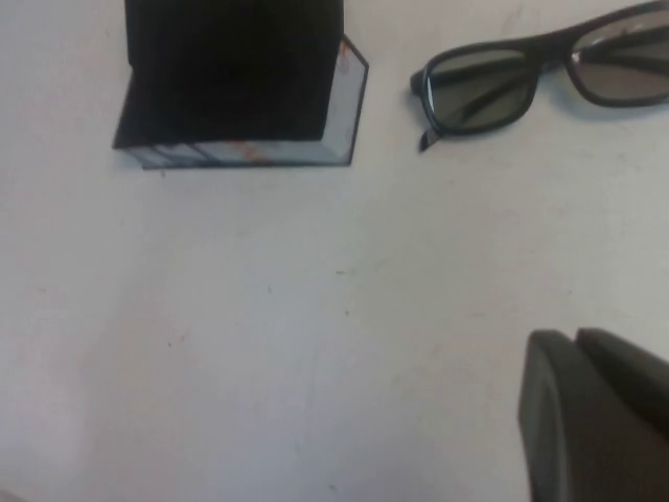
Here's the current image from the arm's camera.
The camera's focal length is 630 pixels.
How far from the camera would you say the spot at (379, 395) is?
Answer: approx. 32.9 cm
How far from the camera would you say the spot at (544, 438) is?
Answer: approx. 8.5 cm
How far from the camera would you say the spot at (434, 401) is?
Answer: approx. 31.5 cm
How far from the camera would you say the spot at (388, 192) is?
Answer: approx. 36.3 cm
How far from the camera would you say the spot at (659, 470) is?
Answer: approx. 7.6 cm
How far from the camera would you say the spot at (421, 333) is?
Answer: approx. 32.8 cm
